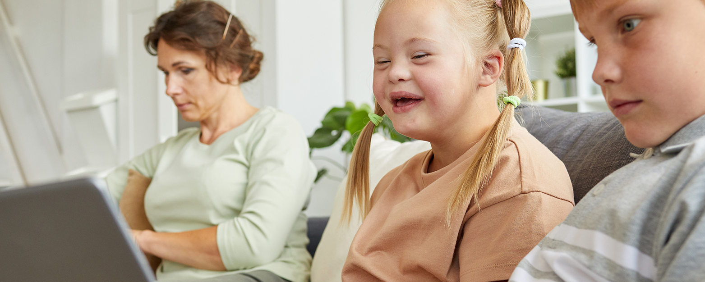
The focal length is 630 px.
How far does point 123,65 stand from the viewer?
13.1ft

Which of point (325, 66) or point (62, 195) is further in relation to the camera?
point (325, 66)

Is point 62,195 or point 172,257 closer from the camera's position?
point 62,195

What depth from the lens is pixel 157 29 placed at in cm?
183

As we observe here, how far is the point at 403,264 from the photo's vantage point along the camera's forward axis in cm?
90

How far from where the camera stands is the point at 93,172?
4.13 meters

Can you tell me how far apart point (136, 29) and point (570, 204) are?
3.63 metres

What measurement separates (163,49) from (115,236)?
4.57ft

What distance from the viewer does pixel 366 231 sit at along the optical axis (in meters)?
1.03

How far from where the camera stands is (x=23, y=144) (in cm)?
521

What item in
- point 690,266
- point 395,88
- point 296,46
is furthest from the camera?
point 296,46

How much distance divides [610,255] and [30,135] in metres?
5.41

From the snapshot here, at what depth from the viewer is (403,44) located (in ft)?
3.16

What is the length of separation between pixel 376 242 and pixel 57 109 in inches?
183

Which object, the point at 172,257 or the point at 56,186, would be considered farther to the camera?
the point at 172,257

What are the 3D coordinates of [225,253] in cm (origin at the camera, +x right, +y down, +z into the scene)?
(-29, 26, 147)

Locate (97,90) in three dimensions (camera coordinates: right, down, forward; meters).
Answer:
(-1.77, -0.35, 4.47)

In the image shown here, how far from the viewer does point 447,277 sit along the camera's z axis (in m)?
0.84

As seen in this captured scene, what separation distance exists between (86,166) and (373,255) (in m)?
4.16

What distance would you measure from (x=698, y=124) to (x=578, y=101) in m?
2.12

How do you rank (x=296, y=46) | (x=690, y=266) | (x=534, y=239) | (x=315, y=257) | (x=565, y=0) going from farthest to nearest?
(x=296, y=46) > (x=565, y=0) > (x=315, y=257) > (x=534, y=239) > (x=690, y=266)

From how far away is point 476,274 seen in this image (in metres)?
0.76

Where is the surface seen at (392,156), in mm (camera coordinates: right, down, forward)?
(87, 33, 1372)
